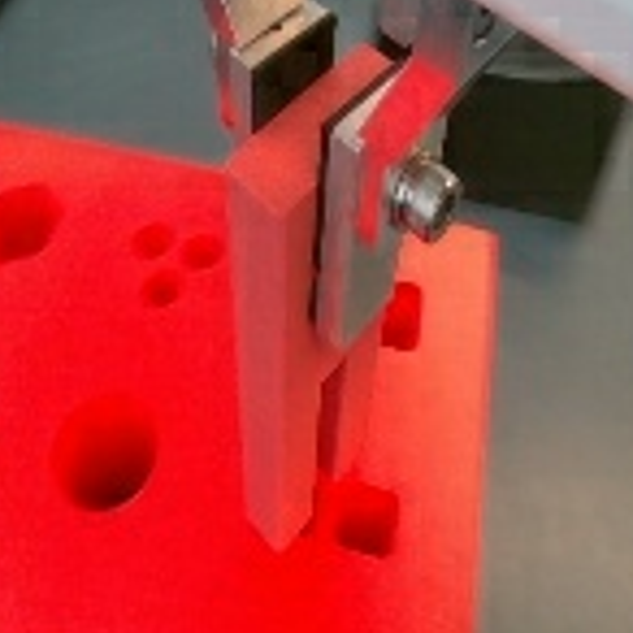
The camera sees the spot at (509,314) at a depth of 329 millimeters.
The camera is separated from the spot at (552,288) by 340 millimeters.
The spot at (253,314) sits 139 millimeters from the camera.
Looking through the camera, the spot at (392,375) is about 243 millimeters away.
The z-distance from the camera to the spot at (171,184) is 286 millimeters.
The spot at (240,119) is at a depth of 132 millimeters.
